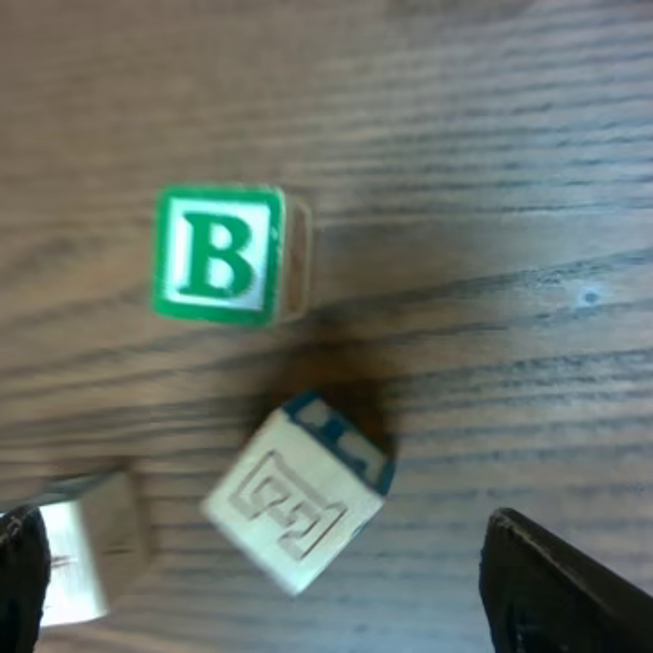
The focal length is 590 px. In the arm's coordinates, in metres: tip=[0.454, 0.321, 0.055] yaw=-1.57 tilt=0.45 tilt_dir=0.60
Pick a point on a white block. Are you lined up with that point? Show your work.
White block: pixel (292, 501)
Going straight down, the gripper lands at: (301, 477)
Gap right in the picture ≈ -0.002 m
Gap up in the picture ≈ -0.006 m
Picture right, in the arm's axes = (cos(yaw), sin(yaw)) = (cos(-1.57), sin(-1.57)) = (0.001, -1.000)
Picture up, in the arm's axes = (-sin(yaw), cos(yaw)) = (1.000, 0.001)
Move = gap right · picture right + gap up · picture up = -0.002 · (0.001, -1.000) + (-0.006) · (1.000, 0.001) = (-0.006, 0.002) m
Goal = tip + move = (0.454, 0.321) + (-0.006, 0.002) = (0.448, 0.323) m
Distance to move = √((-0.006)² + 0.002²) = 0.006 m
Lined up (within 0.02 m)? 0.006 < 0.02, so yes
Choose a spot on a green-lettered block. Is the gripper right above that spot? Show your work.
Green-lettered block: pixel (233, 254)
Going straight down, the gripper lands at: (301, 477)
Gap right in the picture ≈ -0.016 m
Gap up in the picture ≈ 0.048 m
Picture right, in the arm's axes = (cos(yaw), sin(yaw)) = (cos(-1.57), sin(-1.57)) = (0.001, -1.000)
Picture up, in the arm's axes = (-sin(yaw), cos(yaw)) = (1.000, 0.001)
Move = gap right · picture right + gap up · picture up = -0.016 · (0.001, -1.000) + 0.048 · (1.000, 0.001) = (0.048, 0.016) m
Goal = tip + move = (0.454, 0.321) + (0.048, 0.016) = (0.502, 0.337) m
Distance to move = √(0.048² + 0.016²) = 0.051 m
Lined up (within 0.02 m)? 0.051 ≥ 0.02, so no
